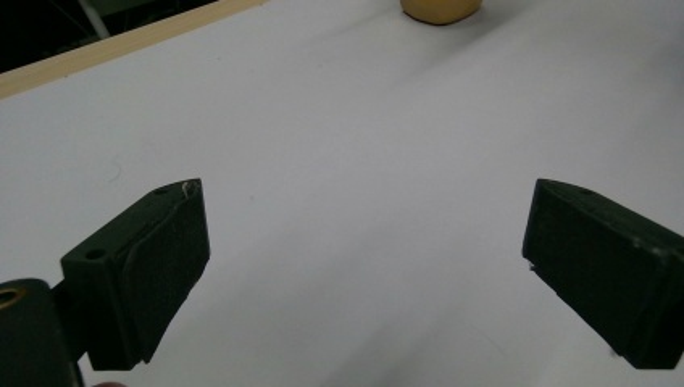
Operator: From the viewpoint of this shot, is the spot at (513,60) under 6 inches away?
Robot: No.
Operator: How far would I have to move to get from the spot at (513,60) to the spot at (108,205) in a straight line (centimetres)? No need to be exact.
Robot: 31 centimetres.
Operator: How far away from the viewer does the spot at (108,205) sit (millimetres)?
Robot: 203 millimetres.
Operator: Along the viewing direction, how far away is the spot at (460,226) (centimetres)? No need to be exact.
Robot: 18 centimetres.
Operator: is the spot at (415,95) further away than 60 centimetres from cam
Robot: No.
